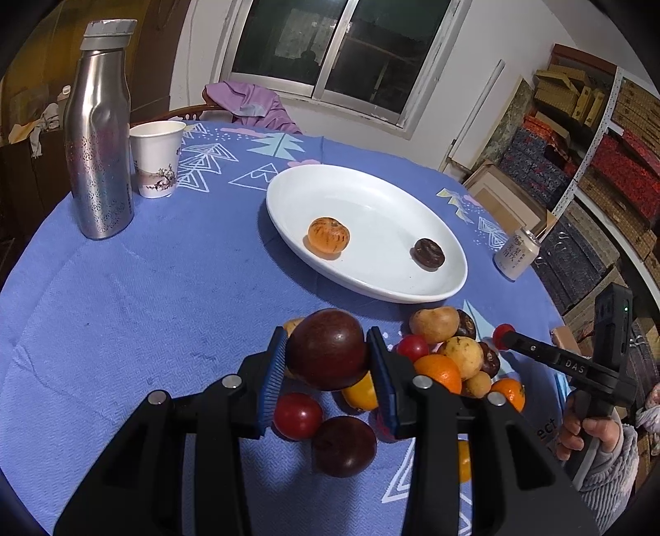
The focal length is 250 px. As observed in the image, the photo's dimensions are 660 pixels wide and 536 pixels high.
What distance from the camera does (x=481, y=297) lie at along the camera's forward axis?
0.312 meters

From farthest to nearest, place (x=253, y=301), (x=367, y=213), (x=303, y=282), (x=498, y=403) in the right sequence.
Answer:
(x=367, y=213) > (x=303, y=282) > (x=253, y=301) > (x=498, y=403)

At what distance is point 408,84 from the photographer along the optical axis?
45.04 inches

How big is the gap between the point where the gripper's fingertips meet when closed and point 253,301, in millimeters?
93

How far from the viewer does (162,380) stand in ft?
0.430

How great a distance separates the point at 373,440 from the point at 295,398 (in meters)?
0.053

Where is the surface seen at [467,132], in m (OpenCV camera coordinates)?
(0.878, -0.866, 1.226)

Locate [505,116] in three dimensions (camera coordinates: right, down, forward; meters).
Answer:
(1.149, -0.991, 1.081)

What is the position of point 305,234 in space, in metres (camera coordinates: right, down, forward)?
(-0.022, -0.039, 0.269)

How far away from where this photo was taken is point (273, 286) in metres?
0.218

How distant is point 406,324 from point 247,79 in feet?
4.865

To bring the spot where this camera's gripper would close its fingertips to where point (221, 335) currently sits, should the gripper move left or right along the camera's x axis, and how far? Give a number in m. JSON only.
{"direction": "left", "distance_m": 0.076}

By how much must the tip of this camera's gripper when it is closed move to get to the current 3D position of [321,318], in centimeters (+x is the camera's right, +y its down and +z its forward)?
(-0.2, -1.4, -1.9)

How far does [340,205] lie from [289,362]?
0.870 ft

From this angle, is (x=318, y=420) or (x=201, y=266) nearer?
(x=318, y=420)

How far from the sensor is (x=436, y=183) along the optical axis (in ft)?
1.927

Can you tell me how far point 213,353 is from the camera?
159 mm

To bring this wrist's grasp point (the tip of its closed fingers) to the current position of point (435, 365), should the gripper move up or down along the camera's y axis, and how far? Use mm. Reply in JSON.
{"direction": "down", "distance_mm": 32}

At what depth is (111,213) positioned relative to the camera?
178 millimetres

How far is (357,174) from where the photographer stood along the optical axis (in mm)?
376

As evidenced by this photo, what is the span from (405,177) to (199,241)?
1.556 ft

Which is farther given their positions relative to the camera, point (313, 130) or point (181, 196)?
point (313, 130)

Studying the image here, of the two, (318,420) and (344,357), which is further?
(318,420)

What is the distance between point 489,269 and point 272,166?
1.338 ft

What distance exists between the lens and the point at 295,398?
136 mm

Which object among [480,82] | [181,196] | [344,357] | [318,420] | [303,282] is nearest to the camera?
[344,357]

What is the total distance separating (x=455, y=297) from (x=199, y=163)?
410 millimetres
